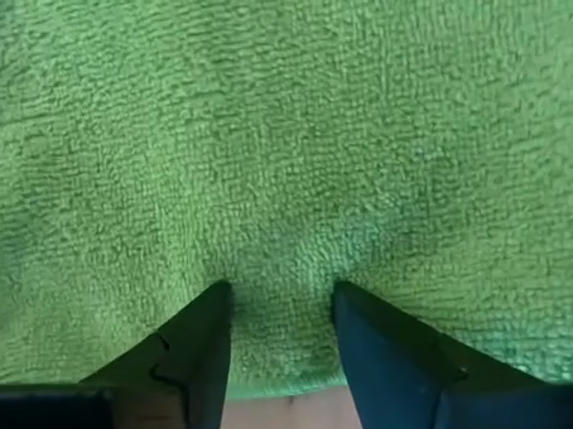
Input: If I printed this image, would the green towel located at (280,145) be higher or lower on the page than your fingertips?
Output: higher
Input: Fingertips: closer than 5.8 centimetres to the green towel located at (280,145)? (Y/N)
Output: Y
